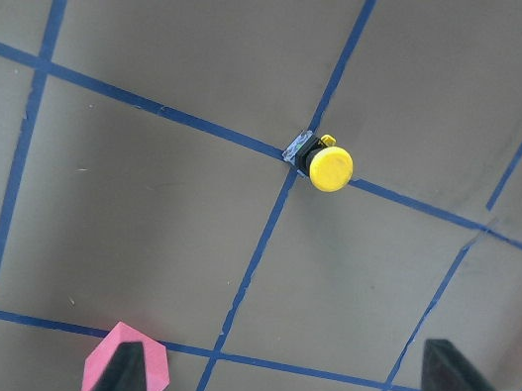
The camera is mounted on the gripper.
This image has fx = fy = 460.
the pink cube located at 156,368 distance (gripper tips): 0.325 m
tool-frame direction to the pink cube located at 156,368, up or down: down
